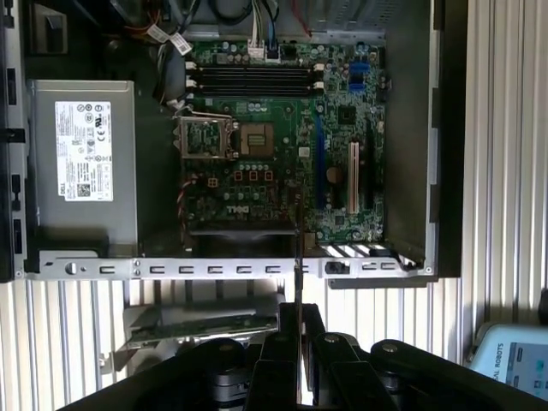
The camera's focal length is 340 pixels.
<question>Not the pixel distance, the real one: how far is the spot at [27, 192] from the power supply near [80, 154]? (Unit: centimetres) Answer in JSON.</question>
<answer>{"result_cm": 4.8}</answer>
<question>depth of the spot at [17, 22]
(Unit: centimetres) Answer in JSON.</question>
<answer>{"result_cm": 24.9}</answer>
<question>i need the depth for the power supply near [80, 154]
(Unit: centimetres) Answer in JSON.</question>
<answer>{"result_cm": 26.4}</answer>
